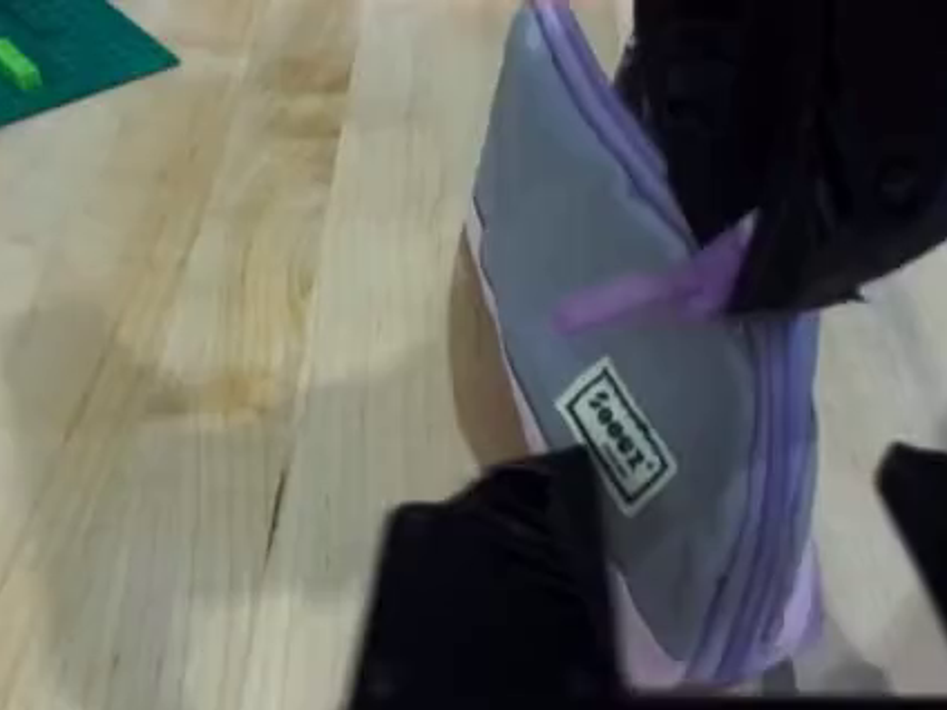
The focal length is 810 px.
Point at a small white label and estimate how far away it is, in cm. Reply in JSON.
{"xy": [597, 405], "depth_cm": 22.5}
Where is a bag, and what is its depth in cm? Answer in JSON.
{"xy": [653, 380], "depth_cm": 21.5}
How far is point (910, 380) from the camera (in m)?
0.329
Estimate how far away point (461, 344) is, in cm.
30.0
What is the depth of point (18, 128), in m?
0.328
